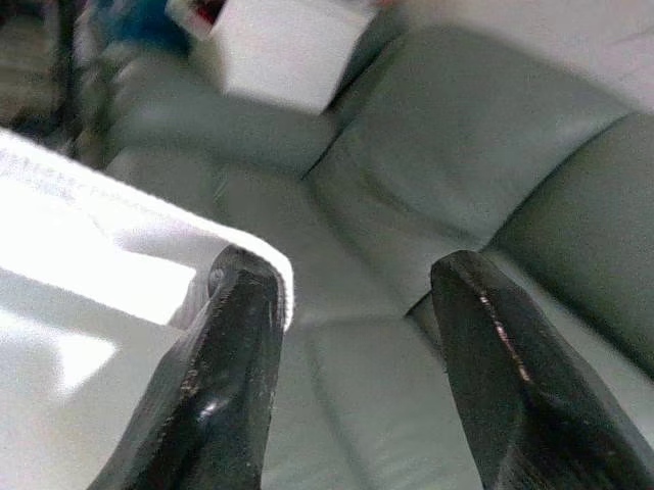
Q1. Which object, the spot at pixel (x=153, y=274) or the spot at pixel (x=646, y=71), has more distance to the camera?
A1. spot at pixel (x=646, y=71)

Q2. Which object, the spot at pixel (x=188, y=273) or the spot at pixel (x=519, y=368), has more distance to the camera?
A2. spot at pixel (x=188, y=273)

Q3. Depth reading at the spot at pixel (x=262, y=22) (cm)? Digits only.
A3. 92.7

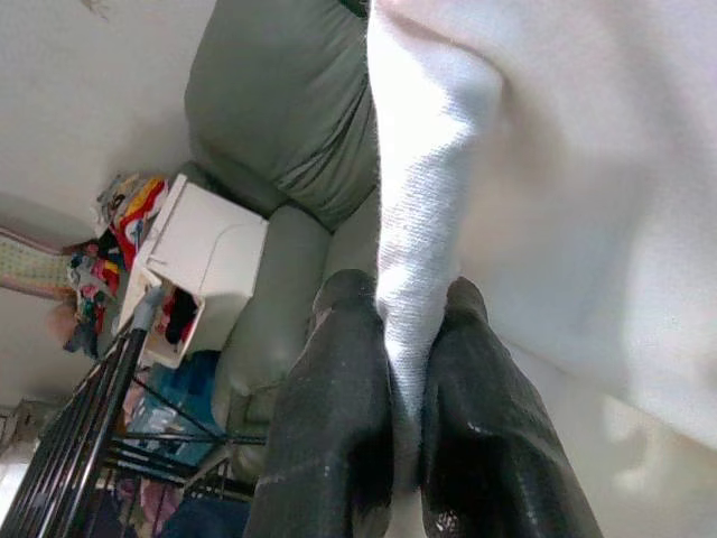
Q4. Depth reading at the spot at pixel (x=449, y=323) (cm)? Digits only.
A4. 7.0

